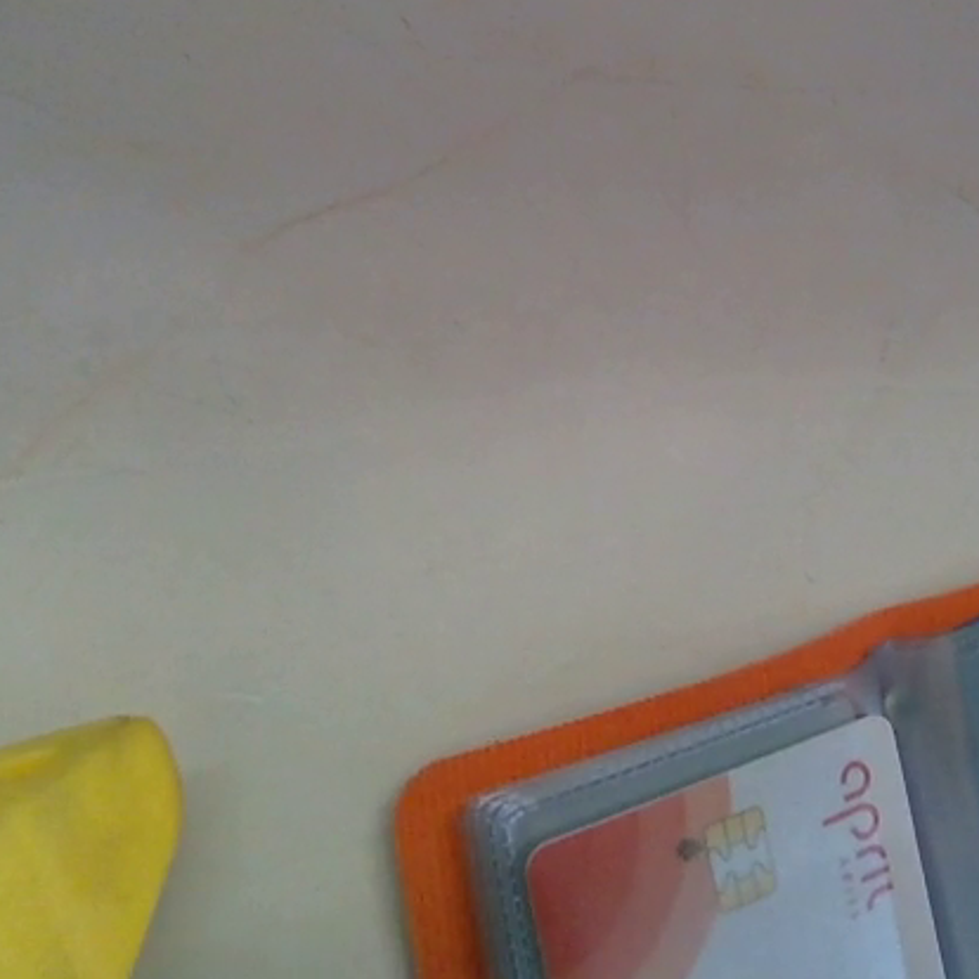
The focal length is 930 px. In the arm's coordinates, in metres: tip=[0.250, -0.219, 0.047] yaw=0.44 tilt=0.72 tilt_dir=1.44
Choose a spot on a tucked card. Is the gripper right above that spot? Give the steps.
Tucked card: at (741, 880)
Where the gripper would land: (541, 718)
Error right in the picture ~ 0.025 m
Error up in the picture ~ -0.022 m
Picture right, in the arm's axes = (cos(yaw), sin(yaw)) = (cos(0.44), sin(0.44)) = (0.905, 0.426)
Picture up, in the arm's axes = (-sin(yaw), cos(yaw)) = (-0.426, 0.905)
Move = error right * picture right + error up * picture up = 0.025 * (0.905, 0.426) + (-0.022) * (-0.426, 0.905) = (0.032, -0.009) m
New position = tip + move = (0.250, -0.219) + (0.032, -0.009) = (0.282, -0.228) m
Length of the move = sqrt(0.032**2 + (-0.009)**2) = 0.033 m
Lined up (within 0.02 m)? 0.033 >= 0.02, so no
